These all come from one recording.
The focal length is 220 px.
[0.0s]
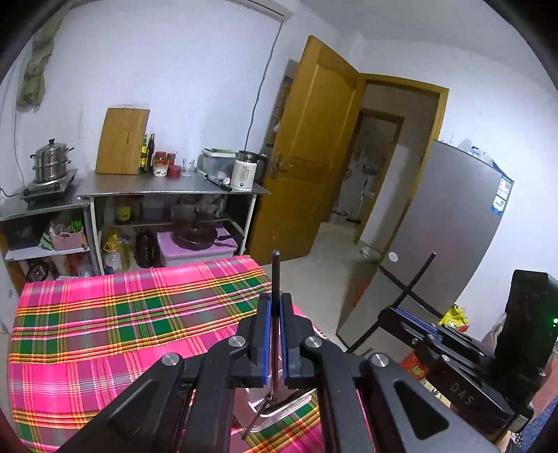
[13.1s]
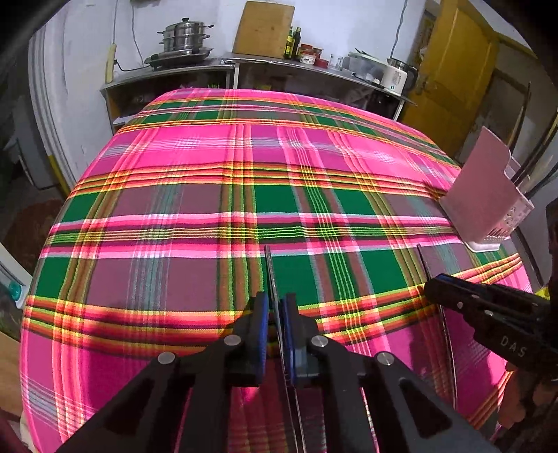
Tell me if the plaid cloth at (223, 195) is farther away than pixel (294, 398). Yes
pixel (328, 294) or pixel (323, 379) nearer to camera Pixel (323, 379) is closer to the camera.
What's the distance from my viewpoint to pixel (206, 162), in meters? About 0.20 metres from the camera.
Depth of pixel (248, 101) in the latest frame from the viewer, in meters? Pixel (248, 101) in the latest frame sits about 0.34 metres away.
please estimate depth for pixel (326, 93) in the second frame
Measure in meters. 1.22 metres from the camera.
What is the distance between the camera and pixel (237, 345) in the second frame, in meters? Roughly 0.08 metres.
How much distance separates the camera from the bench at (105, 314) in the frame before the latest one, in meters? Roughly 0.35 metres from the viewpoint.
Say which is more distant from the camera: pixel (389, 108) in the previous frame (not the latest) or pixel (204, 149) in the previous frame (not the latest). I think pixel (389, 108) in the previous frame (not the latest).
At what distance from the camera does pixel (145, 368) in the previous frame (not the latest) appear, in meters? Approximately 0.29 metres.
